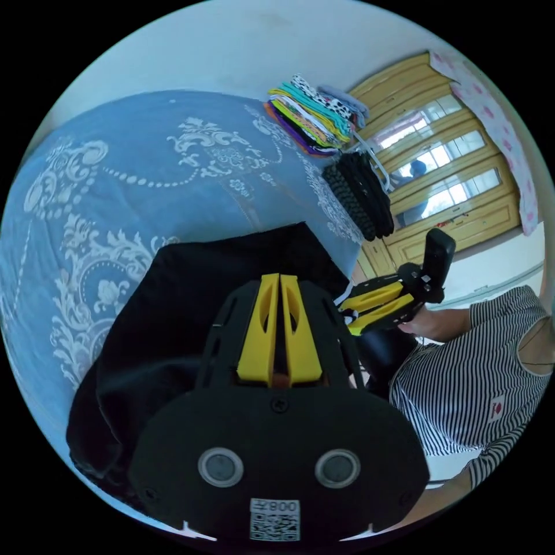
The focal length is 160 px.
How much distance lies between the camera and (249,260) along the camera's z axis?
28.2cm

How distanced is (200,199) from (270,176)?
0.243m

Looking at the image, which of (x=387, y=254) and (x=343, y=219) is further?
(x=387, y=254)

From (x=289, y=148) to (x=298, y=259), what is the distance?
21.43 inches

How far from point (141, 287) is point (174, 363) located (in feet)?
0.357

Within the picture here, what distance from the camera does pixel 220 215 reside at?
0.291 metres

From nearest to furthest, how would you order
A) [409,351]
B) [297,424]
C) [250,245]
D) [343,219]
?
[297,424], [250,245], [409,351], [343,219]

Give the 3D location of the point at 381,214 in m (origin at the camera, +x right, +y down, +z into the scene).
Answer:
(0.445, -0.304, 0.604)

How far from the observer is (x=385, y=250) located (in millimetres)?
1582

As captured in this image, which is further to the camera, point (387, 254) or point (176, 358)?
point (387, 254)

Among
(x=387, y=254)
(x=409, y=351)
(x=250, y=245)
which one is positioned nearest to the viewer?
(x=250, y=245)

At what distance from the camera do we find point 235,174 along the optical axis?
338 mm

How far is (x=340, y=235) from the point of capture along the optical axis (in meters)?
0.558

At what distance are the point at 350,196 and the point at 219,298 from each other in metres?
0.669

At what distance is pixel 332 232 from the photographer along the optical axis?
20.63 inches

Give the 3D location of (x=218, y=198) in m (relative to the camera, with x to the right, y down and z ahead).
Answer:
(-0.130, -0.176, 0.297)

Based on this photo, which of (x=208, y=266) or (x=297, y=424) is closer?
(x=297, y=424)

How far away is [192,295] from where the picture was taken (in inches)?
8.22

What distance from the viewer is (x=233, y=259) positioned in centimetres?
26.0

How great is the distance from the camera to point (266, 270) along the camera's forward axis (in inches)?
11.85

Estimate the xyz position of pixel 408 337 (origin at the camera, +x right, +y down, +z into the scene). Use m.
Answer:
(0.443, 0.188, 0.443)

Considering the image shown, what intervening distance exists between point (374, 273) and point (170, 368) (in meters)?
2.106

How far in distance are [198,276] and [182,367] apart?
0.129 metres
